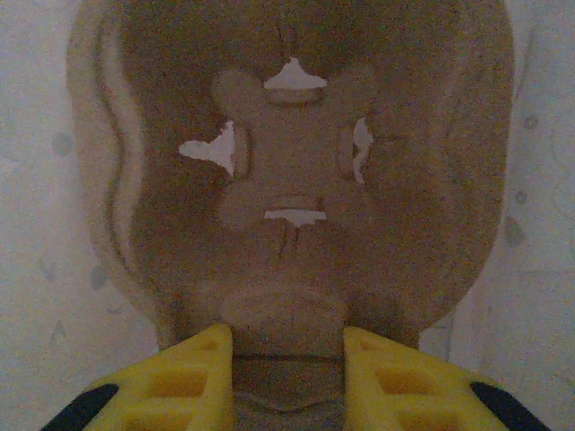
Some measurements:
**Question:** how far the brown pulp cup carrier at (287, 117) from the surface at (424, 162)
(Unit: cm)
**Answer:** approximately 4.7 cm

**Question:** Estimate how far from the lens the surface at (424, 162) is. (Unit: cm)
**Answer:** approximately 8.6 cm

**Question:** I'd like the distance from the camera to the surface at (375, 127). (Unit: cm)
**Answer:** approximately 10.6 cm

